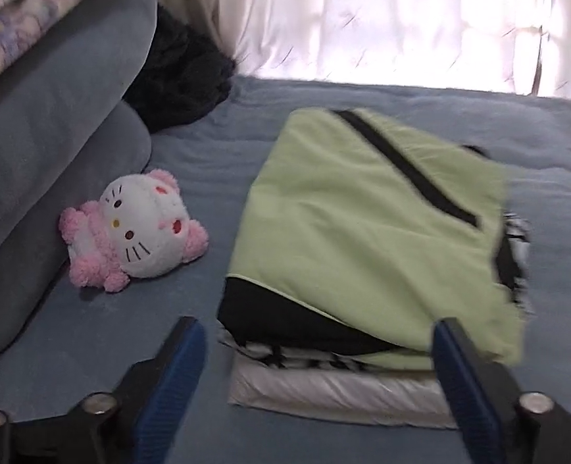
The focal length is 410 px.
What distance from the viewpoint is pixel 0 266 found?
0.54m

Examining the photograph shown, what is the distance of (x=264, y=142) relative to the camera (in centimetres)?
87.9

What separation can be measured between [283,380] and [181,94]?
85.6cm

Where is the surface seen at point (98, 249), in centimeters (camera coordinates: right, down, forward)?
(-28.6, 2.8, 57.6)

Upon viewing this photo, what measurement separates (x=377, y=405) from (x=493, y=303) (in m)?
0.15

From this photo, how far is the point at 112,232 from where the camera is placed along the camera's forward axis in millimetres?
577

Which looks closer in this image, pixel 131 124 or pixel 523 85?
pixel 131 124

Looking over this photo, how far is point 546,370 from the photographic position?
1.344 feet

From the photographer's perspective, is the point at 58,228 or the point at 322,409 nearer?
the point at 322,409

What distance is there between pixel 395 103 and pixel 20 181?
86.3 centimetres

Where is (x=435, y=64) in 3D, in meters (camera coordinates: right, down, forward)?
(0.499, -0.567, 1.233)

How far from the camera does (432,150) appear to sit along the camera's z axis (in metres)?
0.49

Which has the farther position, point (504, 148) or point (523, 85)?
point (523, 85)

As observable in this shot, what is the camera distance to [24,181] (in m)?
0.48

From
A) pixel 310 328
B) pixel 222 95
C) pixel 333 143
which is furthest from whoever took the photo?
pixel 222 95

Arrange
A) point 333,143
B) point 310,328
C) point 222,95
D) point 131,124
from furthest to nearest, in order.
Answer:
point 222,95 → point 131,124 → point 333,143 → point 310,328

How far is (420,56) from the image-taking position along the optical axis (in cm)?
123.7

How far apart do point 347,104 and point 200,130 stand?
375 mm

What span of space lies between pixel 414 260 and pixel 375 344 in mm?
87

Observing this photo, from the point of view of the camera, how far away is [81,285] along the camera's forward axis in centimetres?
56.2

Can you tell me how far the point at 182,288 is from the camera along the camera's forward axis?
0.59 meters

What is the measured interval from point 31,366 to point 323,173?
504mm

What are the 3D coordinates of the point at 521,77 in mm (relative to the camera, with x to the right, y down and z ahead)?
(784, -519, 1133)
